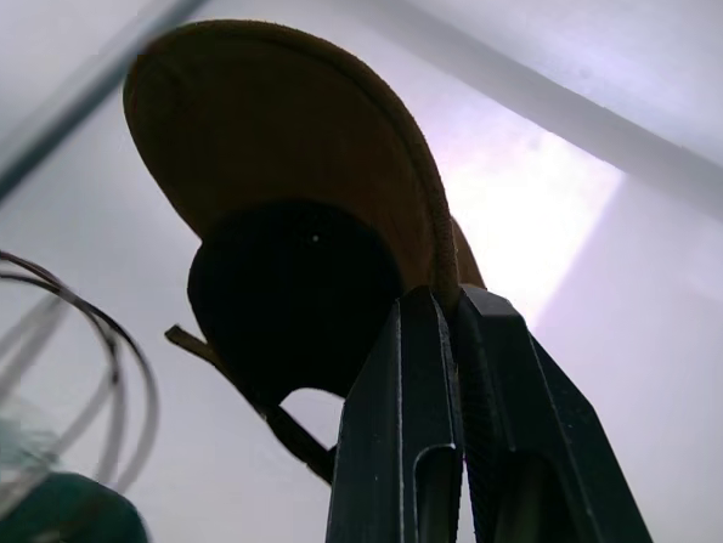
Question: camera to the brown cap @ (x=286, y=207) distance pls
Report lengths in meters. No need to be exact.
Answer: ~0.15 meters

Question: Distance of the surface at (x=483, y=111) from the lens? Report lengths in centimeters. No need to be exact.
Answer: ~76 centimeters

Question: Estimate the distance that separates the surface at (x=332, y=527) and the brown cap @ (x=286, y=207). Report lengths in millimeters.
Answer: ~109 millimeters

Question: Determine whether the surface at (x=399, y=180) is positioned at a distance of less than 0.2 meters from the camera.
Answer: yes

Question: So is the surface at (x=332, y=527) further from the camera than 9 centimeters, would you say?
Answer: no

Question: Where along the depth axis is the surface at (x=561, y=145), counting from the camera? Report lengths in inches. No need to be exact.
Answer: ~29 inches

